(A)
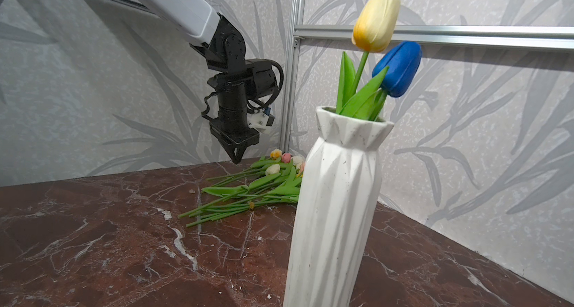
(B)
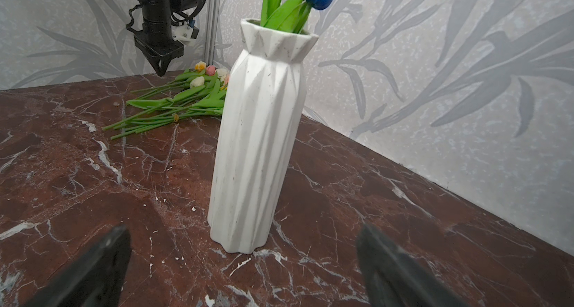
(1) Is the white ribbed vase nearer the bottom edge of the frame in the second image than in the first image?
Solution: no
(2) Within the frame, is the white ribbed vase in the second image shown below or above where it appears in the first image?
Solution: above
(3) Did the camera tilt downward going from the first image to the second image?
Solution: yes
